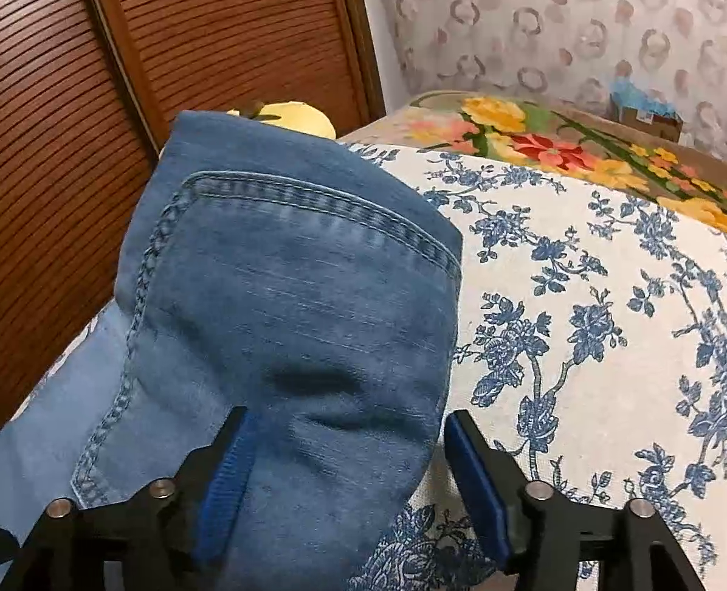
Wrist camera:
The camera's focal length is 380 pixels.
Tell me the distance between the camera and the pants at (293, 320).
4.4 in.
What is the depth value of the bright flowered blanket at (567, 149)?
33.2 in.
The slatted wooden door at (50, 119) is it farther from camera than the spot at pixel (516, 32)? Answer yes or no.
No.
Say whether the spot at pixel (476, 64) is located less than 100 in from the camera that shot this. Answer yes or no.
Yes.
